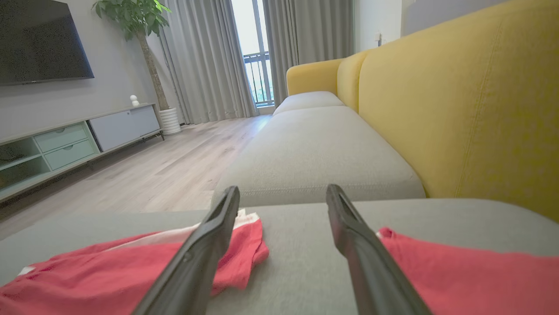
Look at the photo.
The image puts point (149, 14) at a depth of 254 cm.
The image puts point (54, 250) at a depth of 35 cm.
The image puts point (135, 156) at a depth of 233 cm.
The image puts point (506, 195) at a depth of 42 cm.
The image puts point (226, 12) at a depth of 310 cm.
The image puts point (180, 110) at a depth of 371 cm.
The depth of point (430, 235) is 28 cm.
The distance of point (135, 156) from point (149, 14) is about 176 cm.
